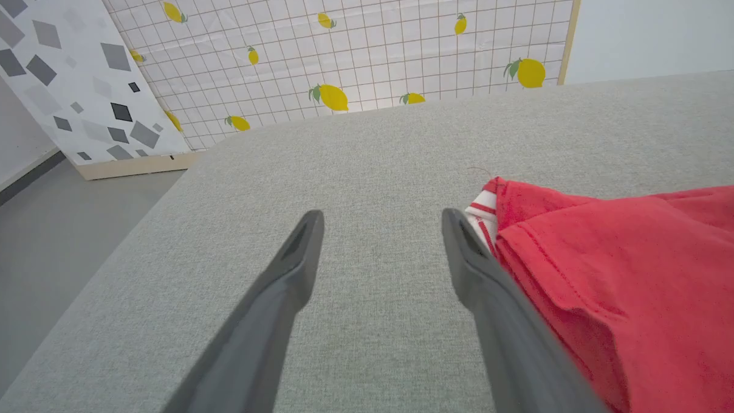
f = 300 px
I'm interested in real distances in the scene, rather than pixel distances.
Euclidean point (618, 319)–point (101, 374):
30 cm.
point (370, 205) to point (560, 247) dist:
14 cm.
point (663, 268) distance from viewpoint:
14 cm.
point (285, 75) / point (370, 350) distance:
89 cm.
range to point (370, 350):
17 cm.
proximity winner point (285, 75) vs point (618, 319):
Point (618, 319).
